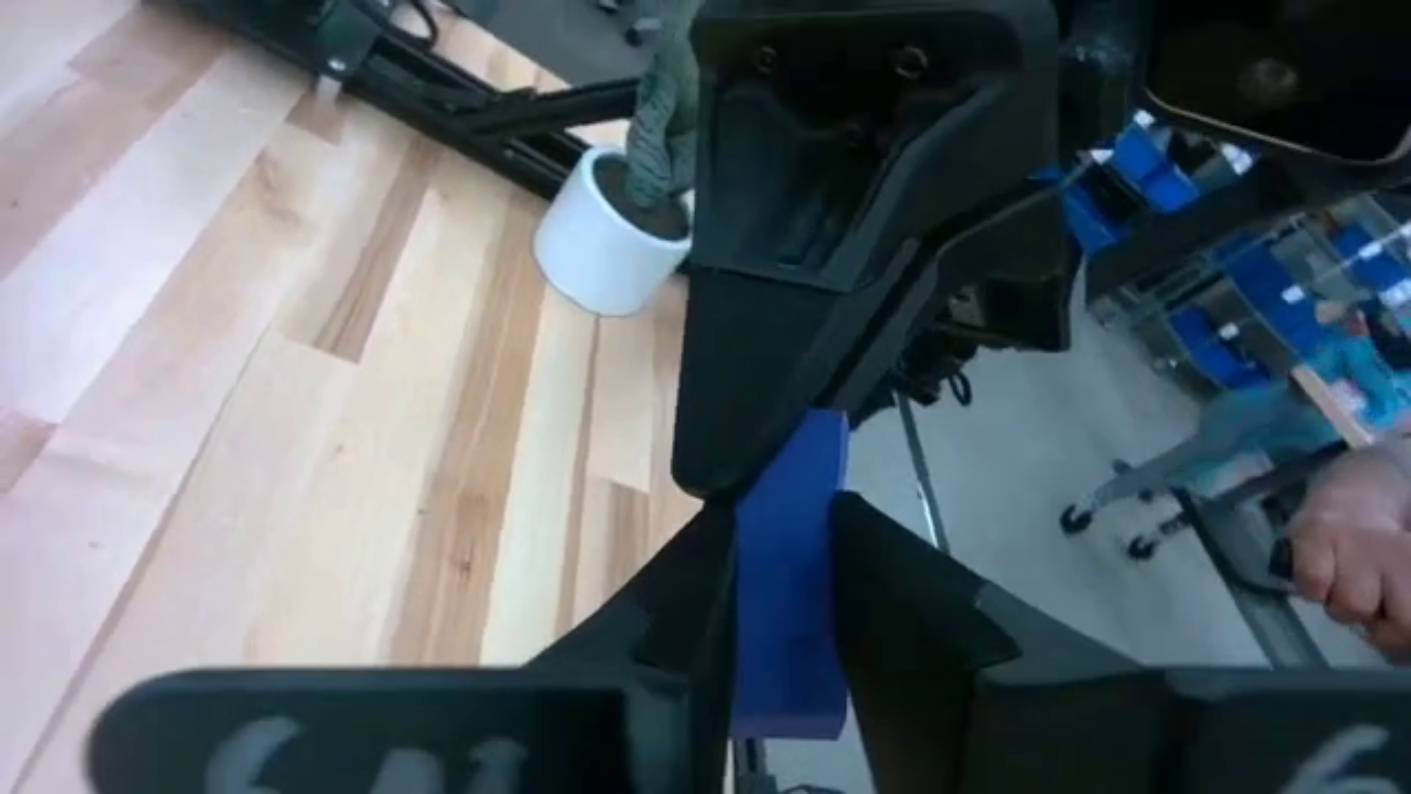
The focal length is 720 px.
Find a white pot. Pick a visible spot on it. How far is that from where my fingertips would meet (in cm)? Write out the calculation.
Where the fingertips would meet: at (778, 530), depth ≈ 11.0 cm
White pot: at (605, 263), depth ≈ 48.0 cm
Forward = object depth - fingertip depth = 48.0 - 11.0 = 37.0 cm
Right of the fingertips ≈ -8.2 cm
Down from the fingertips ≈ -11.4 cm
Straight-line distance = √(forward² + right² + down²) = √(37.0² + (-8.2)² + (-11.4)²) = 39.6 cm
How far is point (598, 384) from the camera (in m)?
0.471
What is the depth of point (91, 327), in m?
0.299
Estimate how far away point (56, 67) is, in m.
0.359
